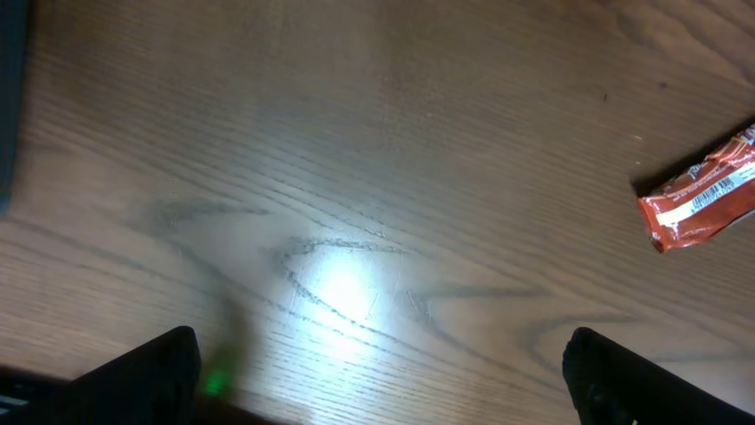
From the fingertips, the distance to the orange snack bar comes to 29 cm.
